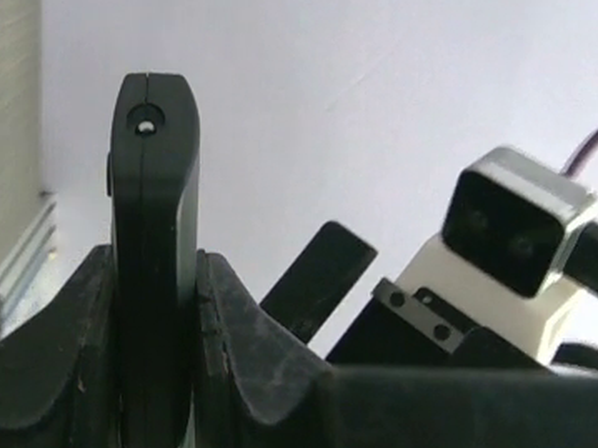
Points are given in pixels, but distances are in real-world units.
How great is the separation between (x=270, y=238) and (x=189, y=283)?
726mm

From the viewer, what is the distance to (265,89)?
0.768 m

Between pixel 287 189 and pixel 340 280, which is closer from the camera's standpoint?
pixel 340 280

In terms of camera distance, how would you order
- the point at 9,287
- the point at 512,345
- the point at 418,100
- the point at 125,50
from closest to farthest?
the point at 512,345 → the point at 9,287 → the point at 125,50 → the point at 418,100

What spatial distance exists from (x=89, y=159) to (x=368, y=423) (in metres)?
0.784

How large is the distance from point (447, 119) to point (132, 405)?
72.3 centimetres

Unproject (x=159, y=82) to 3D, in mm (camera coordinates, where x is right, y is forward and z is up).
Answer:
(-22, 112, 23)

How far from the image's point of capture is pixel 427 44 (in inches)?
30.17

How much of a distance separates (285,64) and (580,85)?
1.001ft

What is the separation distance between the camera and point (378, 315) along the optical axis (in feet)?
0.947

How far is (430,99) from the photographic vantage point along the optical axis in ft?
2.594

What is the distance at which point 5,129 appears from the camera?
61.8 centimetres

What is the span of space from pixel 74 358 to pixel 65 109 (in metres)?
0.717

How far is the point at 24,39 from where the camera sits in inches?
25.20

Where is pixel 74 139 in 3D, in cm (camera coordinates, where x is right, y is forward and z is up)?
(-24.8, 76.5, 9.3)

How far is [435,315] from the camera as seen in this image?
0.283 metres

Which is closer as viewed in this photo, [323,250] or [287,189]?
[323,250]

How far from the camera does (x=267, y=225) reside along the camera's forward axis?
832mm

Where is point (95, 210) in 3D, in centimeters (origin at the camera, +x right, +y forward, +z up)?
(-23.4, 80.6, 1.5)

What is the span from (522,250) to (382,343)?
0.061 m

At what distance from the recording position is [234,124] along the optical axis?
2.557ft

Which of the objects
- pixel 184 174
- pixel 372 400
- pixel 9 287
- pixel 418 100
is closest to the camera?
pixel 372 400

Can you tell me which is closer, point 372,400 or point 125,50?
point 372,400
